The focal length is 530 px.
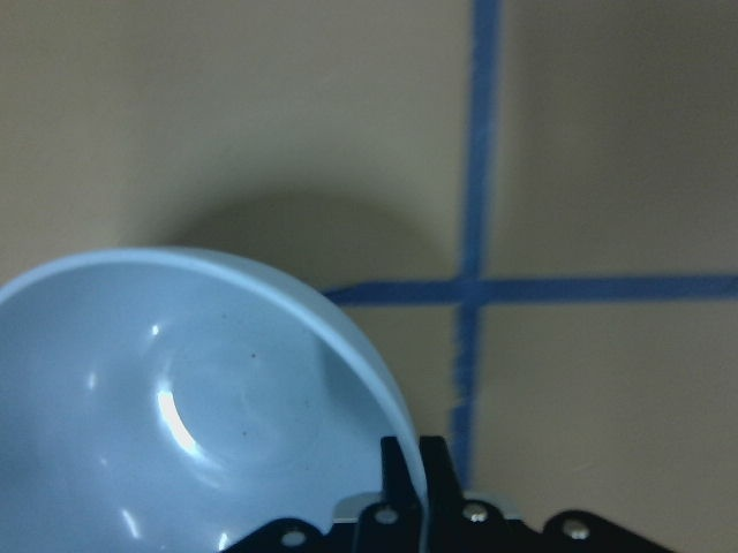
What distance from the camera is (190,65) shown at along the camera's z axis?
0.609 ft

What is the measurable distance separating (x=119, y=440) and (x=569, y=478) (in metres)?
0.168

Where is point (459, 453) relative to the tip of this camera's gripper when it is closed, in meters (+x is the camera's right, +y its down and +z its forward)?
(0.022, 0.012, 0.053)

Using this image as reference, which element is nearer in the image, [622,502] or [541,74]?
[541,74]

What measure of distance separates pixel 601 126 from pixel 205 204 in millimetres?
143

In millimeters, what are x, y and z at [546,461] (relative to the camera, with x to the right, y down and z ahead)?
(69, 73, 213)

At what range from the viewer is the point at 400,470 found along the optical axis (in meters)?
0.136

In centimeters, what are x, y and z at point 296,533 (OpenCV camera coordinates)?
(-1.5, 5.0, 10.5)

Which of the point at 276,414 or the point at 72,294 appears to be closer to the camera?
the point at 72,294

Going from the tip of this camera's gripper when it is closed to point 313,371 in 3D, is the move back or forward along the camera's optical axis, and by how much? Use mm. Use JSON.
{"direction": "forward", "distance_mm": 21}

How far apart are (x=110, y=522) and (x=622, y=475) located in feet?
0.616

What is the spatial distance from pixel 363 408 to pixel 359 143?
9.2cm

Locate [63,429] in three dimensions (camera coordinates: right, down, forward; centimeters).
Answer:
(-9.4, 4.6, 16.4)

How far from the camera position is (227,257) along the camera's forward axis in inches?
6.36

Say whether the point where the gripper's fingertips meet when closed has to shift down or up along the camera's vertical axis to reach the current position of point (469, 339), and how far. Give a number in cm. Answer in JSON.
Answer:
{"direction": "up", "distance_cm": 3.4}

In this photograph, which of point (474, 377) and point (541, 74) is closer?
point (541, 74)

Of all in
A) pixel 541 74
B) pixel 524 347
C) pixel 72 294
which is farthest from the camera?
pixel 524 347

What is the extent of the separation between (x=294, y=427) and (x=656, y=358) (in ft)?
0.451

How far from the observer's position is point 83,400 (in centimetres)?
16.7

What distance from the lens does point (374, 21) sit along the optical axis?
180mm

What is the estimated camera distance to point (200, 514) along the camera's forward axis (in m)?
0.180

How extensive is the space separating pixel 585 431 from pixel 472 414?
0.045 metres

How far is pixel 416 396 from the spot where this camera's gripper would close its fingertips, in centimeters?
5.0

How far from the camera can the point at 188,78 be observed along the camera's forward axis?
0.186 metres

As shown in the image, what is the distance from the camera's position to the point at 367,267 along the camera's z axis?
19.9 centimetres

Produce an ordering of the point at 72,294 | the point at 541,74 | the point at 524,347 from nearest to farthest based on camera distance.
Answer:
the point at 72,294 → the point at 541,74 → the point at 524,347

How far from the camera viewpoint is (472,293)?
19.9cm
